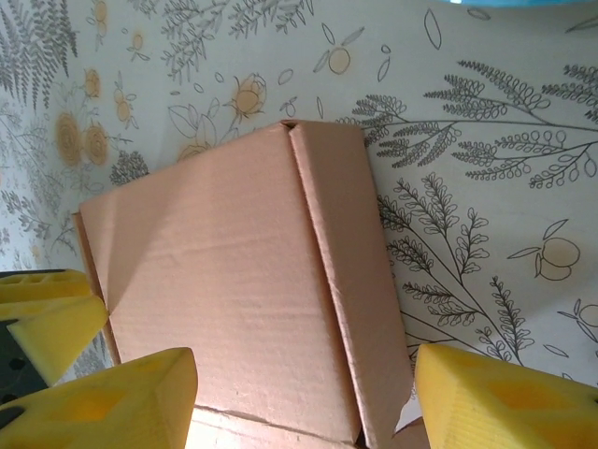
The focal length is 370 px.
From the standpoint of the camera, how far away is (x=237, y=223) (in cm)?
12.3

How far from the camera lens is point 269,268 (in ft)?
0.39

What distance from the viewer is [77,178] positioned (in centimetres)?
27.4

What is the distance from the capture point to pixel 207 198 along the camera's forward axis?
0.13 metres

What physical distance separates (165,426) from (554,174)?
0.397ft

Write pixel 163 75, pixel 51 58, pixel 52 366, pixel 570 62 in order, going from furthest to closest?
1. pixel 51 58
2. pixel 163 75
3. pixel 52 366
4. pixel 570 62

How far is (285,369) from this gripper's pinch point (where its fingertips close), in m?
0.03

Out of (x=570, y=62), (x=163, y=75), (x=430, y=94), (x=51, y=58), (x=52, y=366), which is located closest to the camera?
(x=570, y=62)

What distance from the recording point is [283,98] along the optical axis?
0.15m

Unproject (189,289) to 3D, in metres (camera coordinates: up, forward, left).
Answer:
(-0.026, 0.145, 0.045)

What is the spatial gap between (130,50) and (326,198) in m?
0.17

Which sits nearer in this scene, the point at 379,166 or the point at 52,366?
the point at 379,166

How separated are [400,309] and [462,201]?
46 millimetres

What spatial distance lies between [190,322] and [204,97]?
0.356 ft

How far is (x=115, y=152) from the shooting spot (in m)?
0.24

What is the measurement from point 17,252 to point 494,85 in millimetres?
450

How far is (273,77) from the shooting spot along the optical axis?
157mm

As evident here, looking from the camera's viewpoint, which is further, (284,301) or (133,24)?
(133,24)

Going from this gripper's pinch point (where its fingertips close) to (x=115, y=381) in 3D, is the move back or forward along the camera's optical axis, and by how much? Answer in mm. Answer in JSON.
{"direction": "back", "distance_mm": 21}

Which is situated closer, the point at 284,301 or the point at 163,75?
the point at 284,301

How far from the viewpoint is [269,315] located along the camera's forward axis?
0.401ft

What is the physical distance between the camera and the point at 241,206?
121mm

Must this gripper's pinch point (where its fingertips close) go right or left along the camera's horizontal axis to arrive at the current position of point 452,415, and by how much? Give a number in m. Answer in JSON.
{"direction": "right", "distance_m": 0.029}

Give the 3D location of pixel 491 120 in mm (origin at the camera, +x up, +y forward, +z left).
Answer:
(32, 113, -59)

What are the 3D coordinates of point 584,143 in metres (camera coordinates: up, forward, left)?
(0.023, 0.101, -0.079)

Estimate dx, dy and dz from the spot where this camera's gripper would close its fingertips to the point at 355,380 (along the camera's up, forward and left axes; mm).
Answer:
(-11, 15, -15)

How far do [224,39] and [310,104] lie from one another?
2.27 inches
